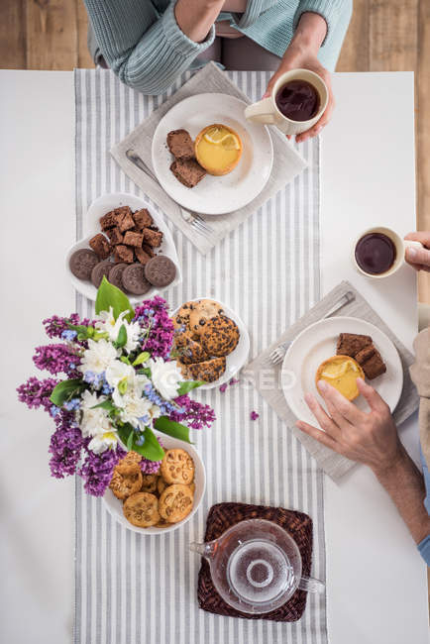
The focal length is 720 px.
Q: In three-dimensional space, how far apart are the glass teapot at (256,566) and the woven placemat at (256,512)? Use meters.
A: 0.10
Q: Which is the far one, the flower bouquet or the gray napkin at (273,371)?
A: gray napkin
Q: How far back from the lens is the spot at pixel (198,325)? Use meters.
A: 1.20
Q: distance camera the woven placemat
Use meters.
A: 1.23
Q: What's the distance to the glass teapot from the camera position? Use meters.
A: 1.15
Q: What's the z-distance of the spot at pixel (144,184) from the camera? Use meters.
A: 1.26
